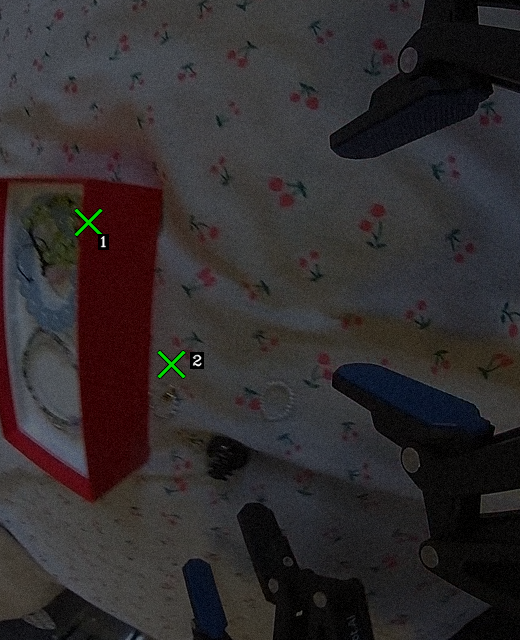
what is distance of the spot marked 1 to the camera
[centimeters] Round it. about 14 cm
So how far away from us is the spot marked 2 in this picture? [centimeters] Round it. about 20 cm
